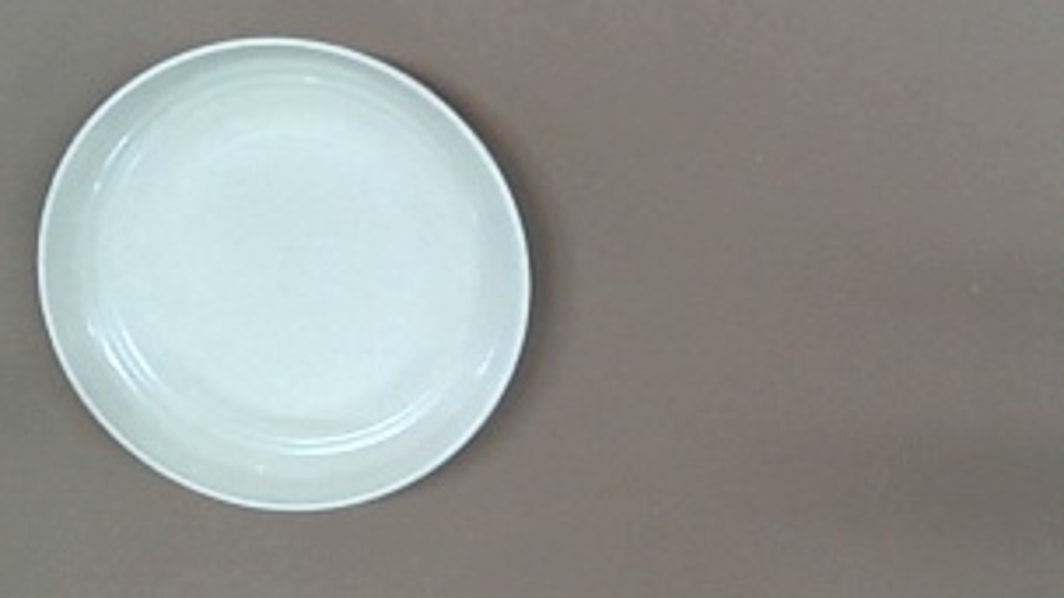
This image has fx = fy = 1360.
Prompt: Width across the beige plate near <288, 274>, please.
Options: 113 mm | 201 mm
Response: 201 mm

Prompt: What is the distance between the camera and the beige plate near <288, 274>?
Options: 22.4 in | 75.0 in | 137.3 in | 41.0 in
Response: 22.4 in

